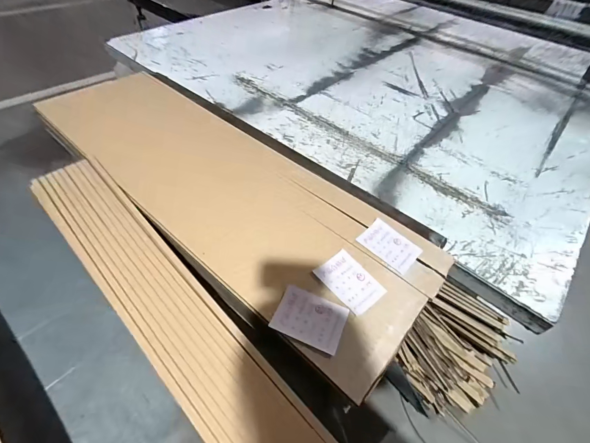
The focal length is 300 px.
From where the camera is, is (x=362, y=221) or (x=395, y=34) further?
(x=395, y=34)

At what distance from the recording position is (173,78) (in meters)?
1.12

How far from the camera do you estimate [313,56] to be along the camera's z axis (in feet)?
4.43

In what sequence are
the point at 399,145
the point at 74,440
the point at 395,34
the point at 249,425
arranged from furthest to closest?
1. the point at 395,34
2. the point at 399,145
3. the point at 74,440
4. the point at 249,425

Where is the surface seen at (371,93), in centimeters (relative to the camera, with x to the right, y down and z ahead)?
(28.8, -47.9, 112.2)

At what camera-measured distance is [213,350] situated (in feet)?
1.39

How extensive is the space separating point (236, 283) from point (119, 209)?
0.29m

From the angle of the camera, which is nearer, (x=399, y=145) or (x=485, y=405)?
(x=399, y=145)

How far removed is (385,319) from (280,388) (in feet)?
0.62

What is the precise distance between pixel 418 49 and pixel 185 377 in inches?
63.59

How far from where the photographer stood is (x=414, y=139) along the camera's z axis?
3.132 feet

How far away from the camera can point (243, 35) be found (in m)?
1.46

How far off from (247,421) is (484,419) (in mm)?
1327

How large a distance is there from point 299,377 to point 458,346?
105.5cm

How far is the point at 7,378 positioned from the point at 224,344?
33.0 centimetres

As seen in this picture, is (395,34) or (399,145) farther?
(395,34)

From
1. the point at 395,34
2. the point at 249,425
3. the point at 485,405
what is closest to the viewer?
the point at 249,425

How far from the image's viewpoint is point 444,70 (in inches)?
51.42

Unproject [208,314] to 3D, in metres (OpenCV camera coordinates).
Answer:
(-0.132, 0.142, 0.457)

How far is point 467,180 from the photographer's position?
0.84 meters

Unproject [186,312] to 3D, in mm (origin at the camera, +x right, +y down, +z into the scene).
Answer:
(-167, 140, 459)

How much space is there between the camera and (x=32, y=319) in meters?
0.52

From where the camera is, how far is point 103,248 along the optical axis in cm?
52.5
